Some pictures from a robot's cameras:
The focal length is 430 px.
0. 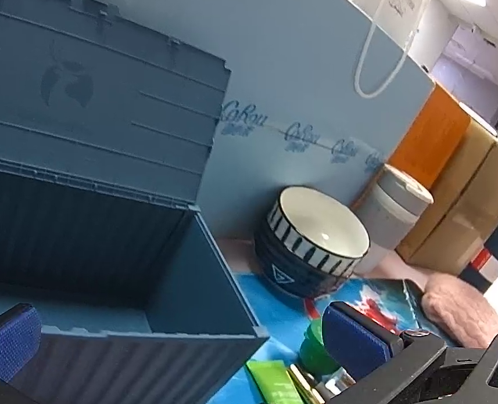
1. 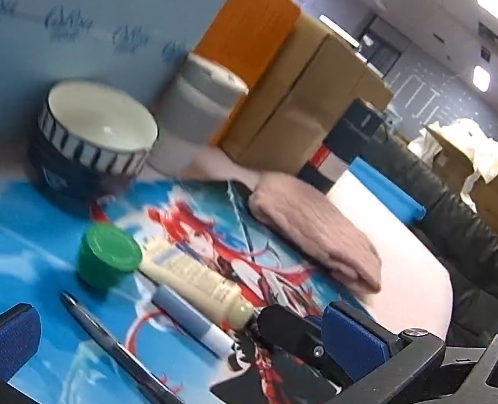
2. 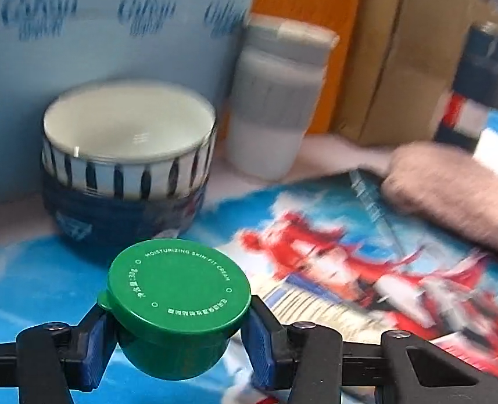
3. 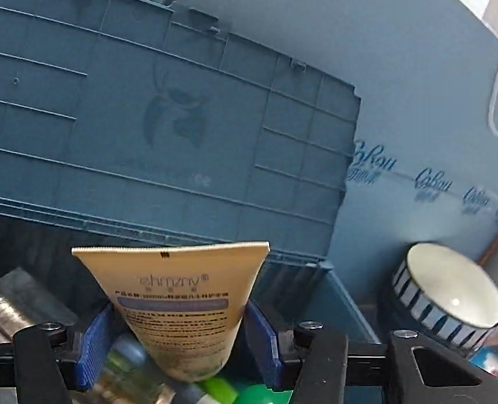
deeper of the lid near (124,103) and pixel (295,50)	Pixel (295,50).
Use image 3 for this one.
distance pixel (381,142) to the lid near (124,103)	18.9cm.
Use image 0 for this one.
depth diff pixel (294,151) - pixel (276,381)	11.1cm.
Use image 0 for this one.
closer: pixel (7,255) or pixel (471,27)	Pixel (7,255).
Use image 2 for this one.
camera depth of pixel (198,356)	11.8cm.
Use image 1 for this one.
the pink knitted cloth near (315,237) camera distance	60.7cm.
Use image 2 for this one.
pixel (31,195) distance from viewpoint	29.5cm.
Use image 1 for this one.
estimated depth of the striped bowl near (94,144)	33.5cm.
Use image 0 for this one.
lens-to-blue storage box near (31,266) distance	24.8cm.
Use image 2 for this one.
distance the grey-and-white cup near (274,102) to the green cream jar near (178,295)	27.9cm.
